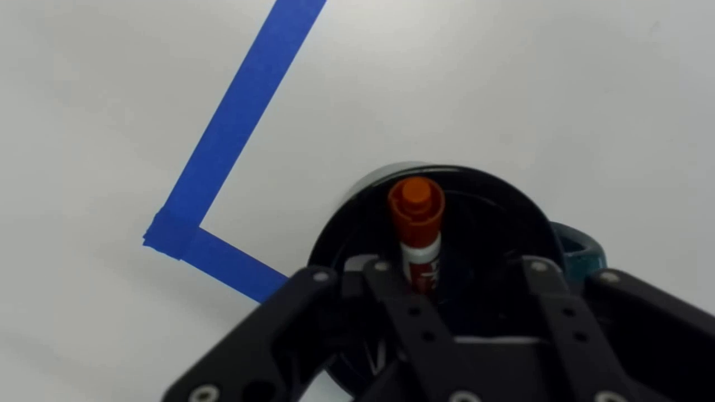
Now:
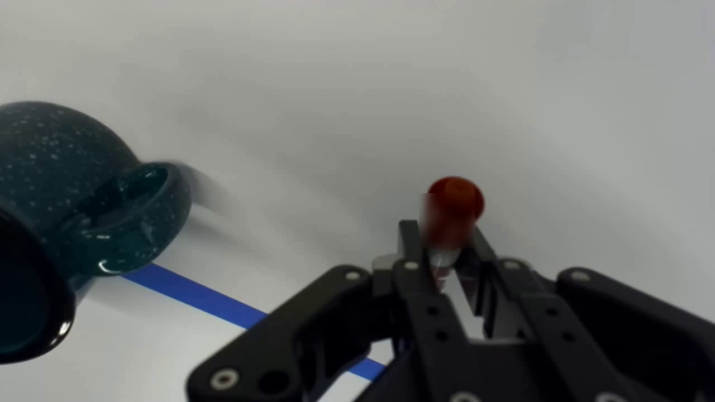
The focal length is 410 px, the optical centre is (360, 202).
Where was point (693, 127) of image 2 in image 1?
out of view
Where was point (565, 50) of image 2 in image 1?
out of view
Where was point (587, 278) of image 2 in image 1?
on the gripper
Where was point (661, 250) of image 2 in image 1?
out of view
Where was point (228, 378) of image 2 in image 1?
on the gripper
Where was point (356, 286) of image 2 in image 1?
on the gripper
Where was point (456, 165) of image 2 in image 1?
out of view
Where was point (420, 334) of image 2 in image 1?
on the gripper
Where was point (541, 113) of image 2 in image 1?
out of view
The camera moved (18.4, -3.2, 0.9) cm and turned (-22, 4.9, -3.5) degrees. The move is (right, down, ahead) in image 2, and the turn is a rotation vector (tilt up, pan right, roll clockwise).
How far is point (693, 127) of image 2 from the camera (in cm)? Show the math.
In image 1: out of view, so can't triangulate
Estimated depth ≈ 24.5 cm
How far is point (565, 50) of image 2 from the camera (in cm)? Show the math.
In image 1: out of view, so can't triangulate
Estimated depth ≈ 22.0 cm
